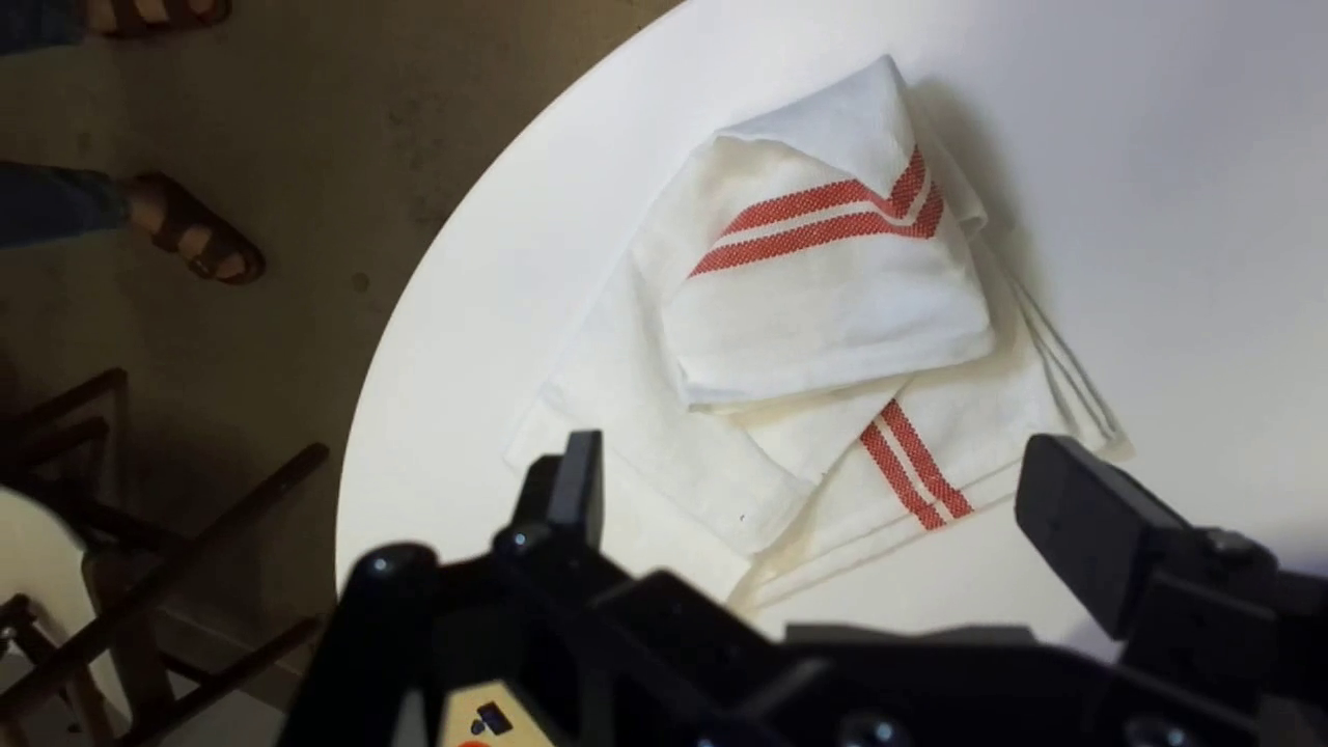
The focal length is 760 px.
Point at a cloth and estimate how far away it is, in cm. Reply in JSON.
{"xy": [791, 317], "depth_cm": 33.6}
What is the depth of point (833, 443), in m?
0.364
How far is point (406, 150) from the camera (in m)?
1.347
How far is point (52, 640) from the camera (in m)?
1.208
